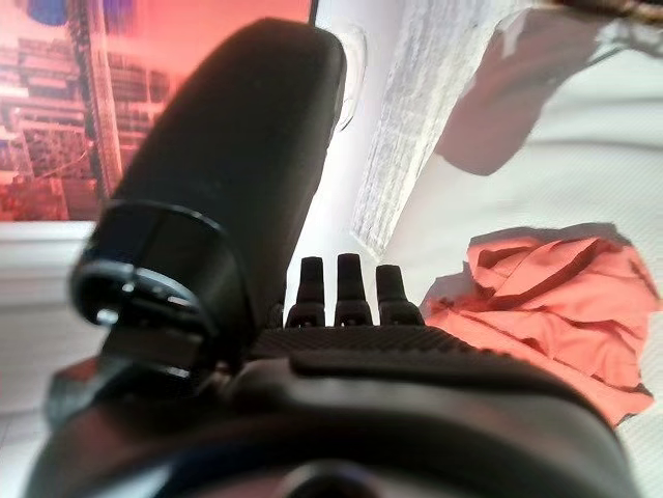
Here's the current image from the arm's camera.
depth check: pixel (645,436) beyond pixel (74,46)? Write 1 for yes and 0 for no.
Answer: 0
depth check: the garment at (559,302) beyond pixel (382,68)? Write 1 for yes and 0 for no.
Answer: 0
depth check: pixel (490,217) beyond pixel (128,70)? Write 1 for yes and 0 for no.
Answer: 0
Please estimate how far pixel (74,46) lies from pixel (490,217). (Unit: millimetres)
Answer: approx. 1474 mm
